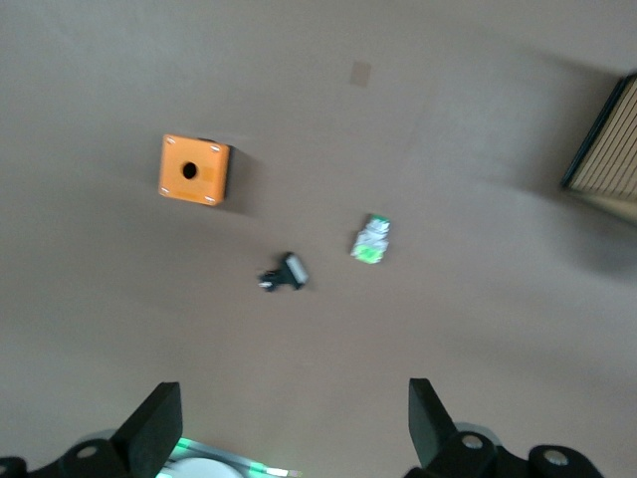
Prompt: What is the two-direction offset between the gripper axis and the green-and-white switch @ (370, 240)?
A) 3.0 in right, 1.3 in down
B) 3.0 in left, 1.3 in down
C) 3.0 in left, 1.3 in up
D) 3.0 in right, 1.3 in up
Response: D) 3.0 in right, 1.3 in up

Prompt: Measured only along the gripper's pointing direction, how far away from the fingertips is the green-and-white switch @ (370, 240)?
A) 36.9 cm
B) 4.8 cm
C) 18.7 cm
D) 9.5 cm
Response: A) 36.9 cm

